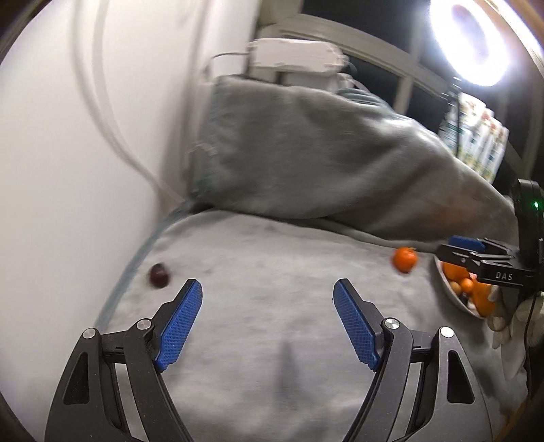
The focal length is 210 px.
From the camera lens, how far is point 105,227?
15.3 centimetres

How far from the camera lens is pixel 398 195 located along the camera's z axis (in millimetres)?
291

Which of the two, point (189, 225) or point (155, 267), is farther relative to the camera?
point (189, 225)

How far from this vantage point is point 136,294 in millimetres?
171

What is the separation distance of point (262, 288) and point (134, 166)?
0.623ft

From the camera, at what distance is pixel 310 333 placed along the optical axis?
18.0 cm

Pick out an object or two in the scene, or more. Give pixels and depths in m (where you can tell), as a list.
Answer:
- ring light (471, 41)
- tangerine (405, 259): 0.266 m
- small dark red fruit (158, 275): 0.183 m
- plate (454, 299)
- white wall (68, 170)

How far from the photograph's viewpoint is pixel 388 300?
22.5 centimetres

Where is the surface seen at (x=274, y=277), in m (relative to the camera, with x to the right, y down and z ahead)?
(0.008, 0.058, 0.229)

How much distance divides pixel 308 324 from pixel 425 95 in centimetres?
124.0

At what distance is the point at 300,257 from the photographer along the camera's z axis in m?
0.262

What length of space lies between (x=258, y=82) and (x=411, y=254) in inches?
13.24

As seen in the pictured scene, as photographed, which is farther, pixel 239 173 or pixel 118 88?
pixel 239 173

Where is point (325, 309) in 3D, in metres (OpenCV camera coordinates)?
(0.061, 0.089, 0.205)

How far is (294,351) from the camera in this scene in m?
0.162

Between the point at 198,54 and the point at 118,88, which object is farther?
the point at 198,54

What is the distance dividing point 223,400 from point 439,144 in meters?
0.436

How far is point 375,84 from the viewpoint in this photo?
0.784 meters
